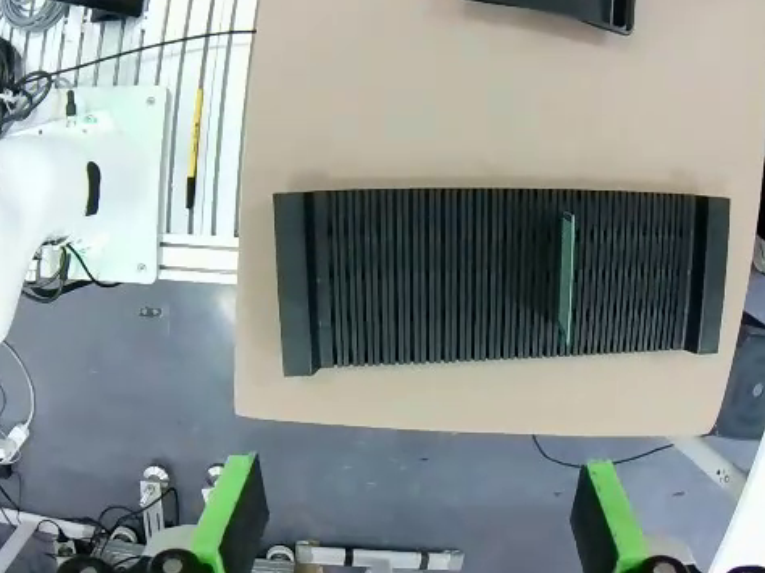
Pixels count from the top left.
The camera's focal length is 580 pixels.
- In the real world, how wide is the black ribbed rack? Tell me briefly.
- 6.9 in or so.
- Let me know the depth of the black ribbed rack. Tell me briefly.
- Looks like 22.6 in.
